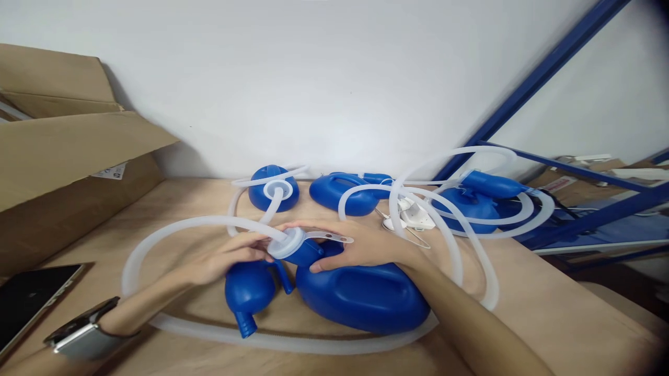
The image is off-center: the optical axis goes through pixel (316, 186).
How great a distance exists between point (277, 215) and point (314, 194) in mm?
138

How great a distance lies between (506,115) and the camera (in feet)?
1.64

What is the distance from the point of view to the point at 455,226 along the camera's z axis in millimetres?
430

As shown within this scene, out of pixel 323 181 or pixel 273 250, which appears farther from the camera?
pixel 323 181

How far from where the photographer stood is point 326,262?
0.22m

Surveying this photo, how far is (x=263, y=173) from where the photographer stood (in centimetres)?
48.1

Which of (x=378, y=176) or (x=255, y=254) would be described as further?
(x=378, y=176)

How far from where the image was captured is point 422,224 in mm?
444

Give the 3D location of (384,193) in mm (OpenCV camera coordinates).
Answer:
(180, 25, 430)

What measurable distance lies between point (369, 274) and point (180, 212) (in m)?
0.47

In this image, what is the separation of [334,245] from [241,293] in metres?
0.16

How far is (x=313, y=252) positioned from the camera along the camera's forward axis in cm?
23.0

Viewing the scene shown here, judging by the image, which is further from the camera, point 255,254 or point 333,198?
point 333,198

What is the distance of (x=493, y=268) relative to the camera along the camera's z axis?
0.36 m

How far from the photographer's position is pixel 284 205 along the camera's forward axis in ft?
1.48

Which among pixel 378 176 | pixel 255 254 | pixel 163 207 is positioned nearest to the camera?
pixel 255 254

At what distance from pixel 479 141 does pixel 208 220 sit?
0.85 m

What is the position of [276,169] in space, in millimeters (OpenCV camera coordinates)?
(-108, -61, 441)

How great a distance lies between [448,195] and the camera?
502mm

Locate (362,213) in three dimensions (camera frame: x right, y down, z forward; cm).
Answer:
(13.0, 9.9, 45.5)

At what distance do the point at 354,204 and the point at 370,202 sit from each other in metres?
0.04

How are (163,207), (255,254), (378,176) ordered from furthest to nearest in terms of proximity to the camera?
1. (378,176)
2. (163,207)
3. (255,254)

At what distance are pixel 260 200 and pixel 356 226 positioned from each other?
0.28 metres
